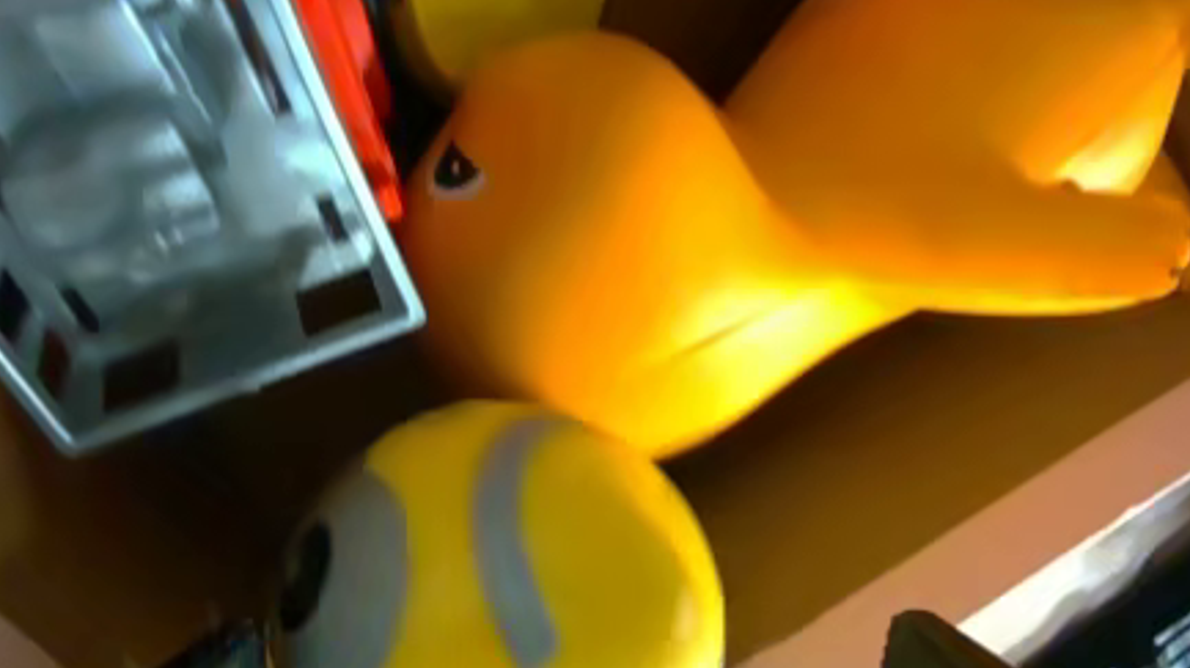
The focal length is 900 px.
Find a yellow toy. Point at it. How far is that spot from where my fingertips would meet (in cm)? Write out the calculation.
Where the fingertips would meet: pixel (577, 661), depth ≈ 9.5 cm
Yellow toy: pixel (501, 644), depth ≈ 9.6 cm
Forward = object depth - fingertip depth = 9.6 - 9.5 = 0.1 cm
Right of the fingertips ≈ -0.8 cm
Down from the fingertips ≈ -0.1 cm
Straight-line distance = sqrt(forward^2 + right^2 + down^2) = sqrt(0.1^2 + (-0.8)^2 + (-0.1)^2) = 0.8 cm
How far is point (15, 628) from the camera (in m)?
0.081
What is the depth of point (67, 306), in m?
0.090
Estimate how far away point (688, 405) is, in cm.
12.8
